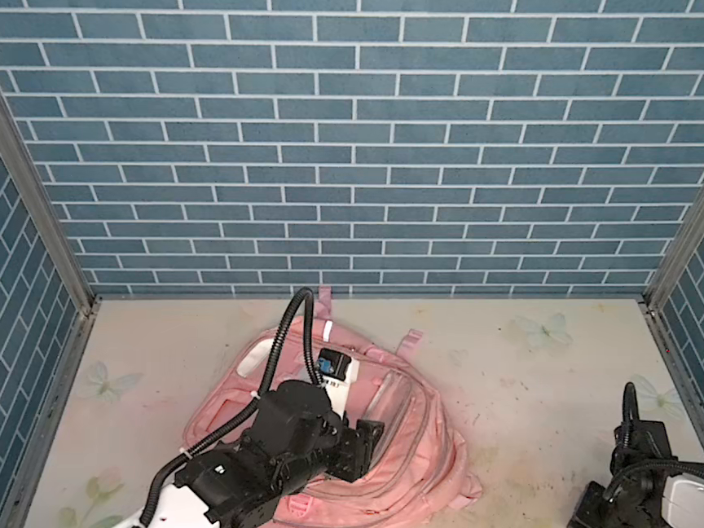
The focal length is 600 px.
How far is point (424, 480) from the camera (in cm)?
89.6
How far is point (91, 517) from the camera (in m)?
0.935
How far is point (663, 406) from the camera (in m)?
1.081
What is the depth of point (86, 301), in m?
1.254
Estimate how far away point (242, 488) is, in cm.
55.6
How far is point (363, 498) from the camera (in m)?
0.859
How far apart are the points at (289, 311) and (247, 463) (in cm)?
15.8
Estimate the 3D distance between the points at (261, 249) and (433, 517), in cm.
60.2
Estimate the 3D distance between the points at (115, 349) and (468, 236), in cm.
71.3
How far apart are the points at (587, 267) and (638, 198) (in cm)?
17.2
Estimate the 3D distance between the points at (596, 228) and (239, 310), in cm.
71.7
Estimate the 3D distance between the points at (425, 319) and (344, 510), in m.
0.475
